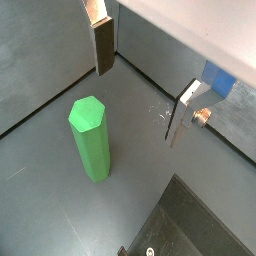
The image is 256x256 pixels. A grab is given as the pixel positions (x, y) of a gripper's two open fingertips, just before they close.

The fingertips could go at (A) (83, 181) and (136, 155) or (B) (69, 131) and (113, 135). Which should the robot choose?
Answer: B

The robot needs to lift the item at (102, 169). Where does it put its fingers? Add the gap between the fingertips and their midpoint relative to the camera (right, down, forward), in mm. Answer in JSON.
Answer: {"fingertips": [[65, 143], [115, 125]], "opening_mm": 63, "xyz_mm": [-42, 5, 197]}

